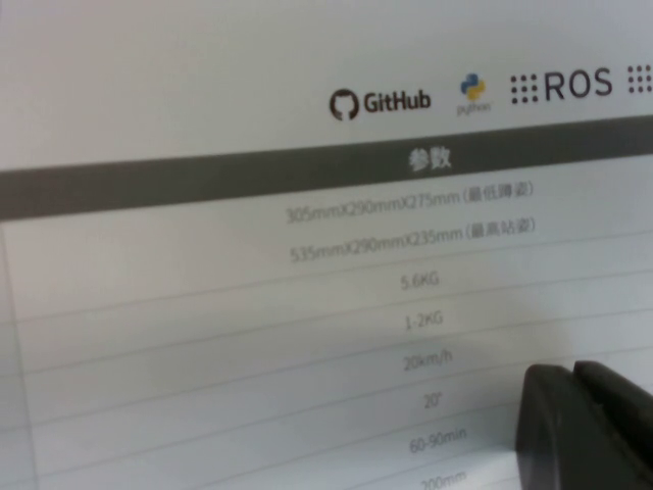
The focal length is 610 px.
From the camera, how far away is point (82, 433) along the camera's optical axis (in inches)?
4.18

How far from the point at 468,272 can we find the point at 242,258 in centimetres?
5.5

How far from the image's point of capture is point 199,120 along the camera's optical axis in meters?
0.116

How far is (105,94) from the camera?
0.105 m

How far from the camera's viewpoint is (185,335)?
0.374 feet

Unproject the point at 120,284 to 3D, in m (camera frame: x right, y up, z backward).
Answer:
(-0.036, -0.006, -0.111)

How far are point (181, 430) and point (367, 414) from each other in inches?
1.63

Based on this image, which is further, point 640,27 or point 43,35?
point 640,27

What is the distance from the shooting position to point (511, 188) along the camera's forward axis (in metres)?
0.143

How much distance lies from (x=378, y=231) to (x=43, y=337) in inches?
2.75

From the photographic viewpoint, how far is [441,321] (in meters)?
0.141

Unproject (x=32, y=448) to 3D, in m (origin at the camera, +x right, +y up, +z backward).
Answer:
(-0.047, -0.032, -0.101)

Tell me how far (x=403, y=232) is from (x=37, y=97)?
3.05 inches

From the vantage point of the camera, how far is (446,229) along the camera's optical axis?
0.141 m

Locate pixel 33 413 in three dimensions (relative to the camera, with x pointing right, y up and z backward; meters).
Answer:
(-0.048, -0.027, -0.104)

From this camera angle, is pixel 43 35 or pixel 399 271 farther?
pixel 399 271

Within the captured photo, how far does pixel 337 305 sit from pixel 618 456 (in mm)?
62

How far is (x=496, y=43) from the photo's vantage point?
0.140m

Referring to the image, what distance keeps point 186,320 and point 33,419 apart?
30 millimetres

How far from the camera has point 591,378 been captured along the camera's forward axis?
10.2 centimetres
